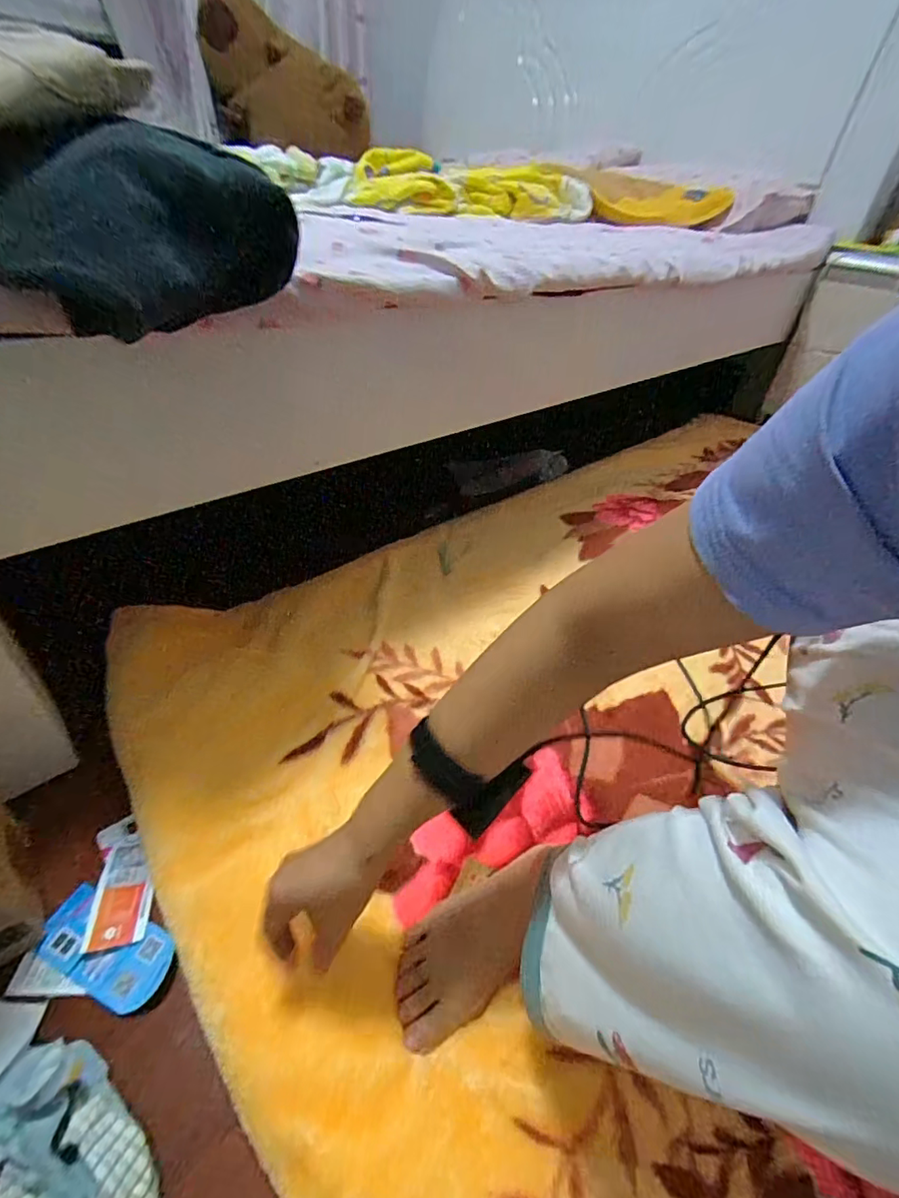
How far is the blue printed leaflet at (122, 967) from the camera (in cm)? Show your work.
Endpoints: (47, 918), (159, 992)
Real span ≈ 12.1 cm
Span in the image = √((159 − 47)² + (992 − 918)²) = 134 px
Focal length ≈ 510 px
Distance from the camera = focal length × real span / span in the image = 510 × 12.1 / 134 = 46.1 cm
